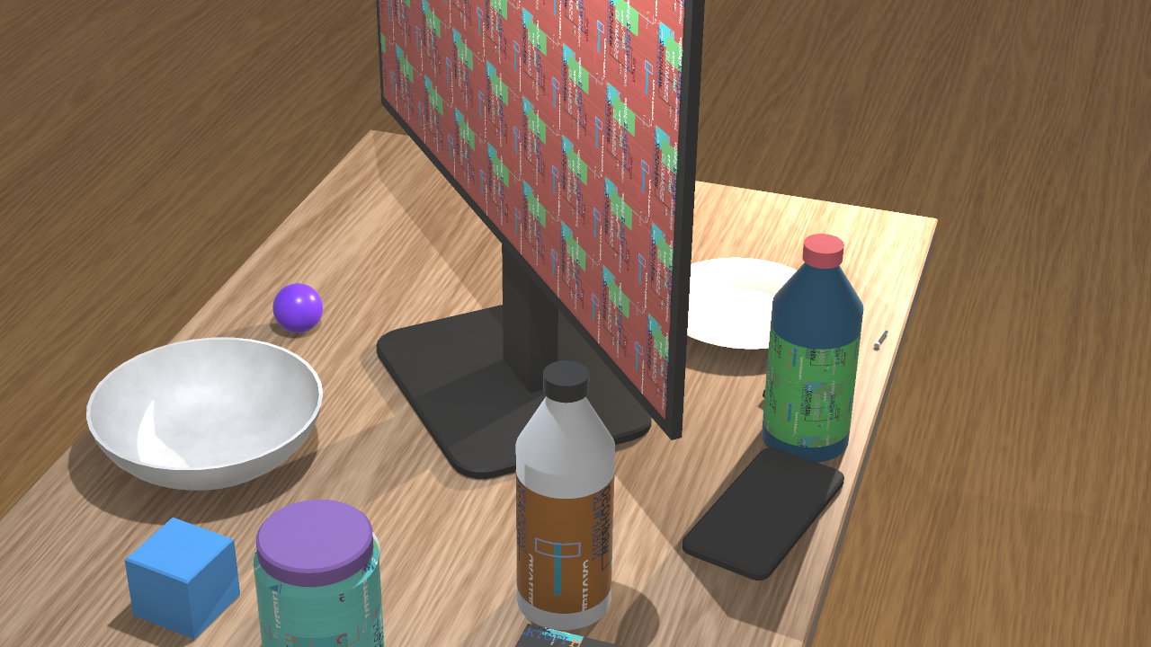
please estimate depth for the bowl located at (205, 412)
about 4.8 feet
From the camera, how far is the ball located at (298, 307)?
about 5.0 feet
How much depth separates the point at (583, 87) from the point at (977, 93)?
about 9.8 feet
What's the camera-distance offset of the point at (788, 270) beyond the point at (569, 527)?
about 1.4 feet
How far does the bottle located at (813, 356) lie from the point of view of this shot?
about 4.5 feet
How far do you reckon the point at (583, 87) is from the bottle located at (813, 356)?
about 1.0 feet
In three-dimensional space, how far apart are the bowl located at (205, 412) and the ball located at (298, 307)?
about 0.4 feet
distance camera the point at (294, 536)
about 3.8 feet
